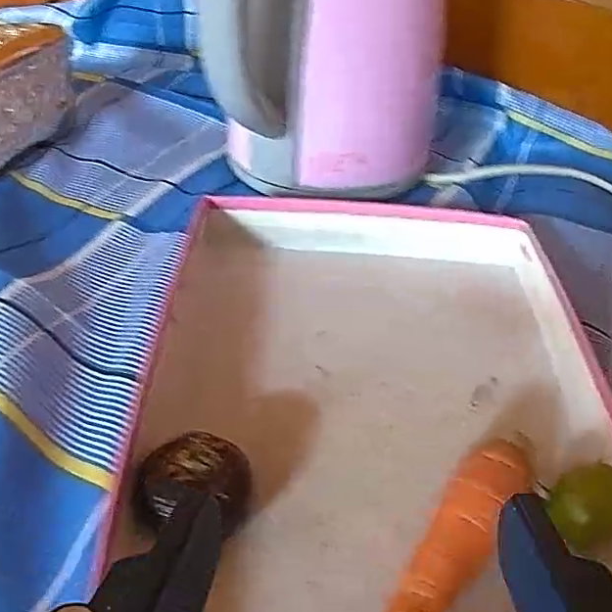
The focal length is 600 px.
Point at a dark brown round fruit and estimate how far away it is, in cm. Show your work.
Location: (197, 476)
Endpoints: (135, 481), (253, 484)
Apparent size = √((253 - 135)² + (484 - 481)²) = 118 px
Physical size ≈ 4.1 cm
Distance = focal length · physical size / apparent size = 600 · 4.1 / 118 = 20.8 cm
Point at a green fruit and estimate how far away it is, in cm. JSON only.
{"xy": [598, 505], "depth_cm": 20.1}
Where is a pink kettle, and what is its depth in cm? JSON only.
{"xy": [334, 6], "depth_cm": 29.2}
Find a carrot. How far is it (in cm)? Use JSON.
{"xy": [451, 549], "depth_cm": 18.7}
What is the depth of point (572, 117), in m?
0.487
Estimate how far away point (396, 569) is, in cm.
20.3
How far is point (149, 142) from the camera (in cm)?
42.9
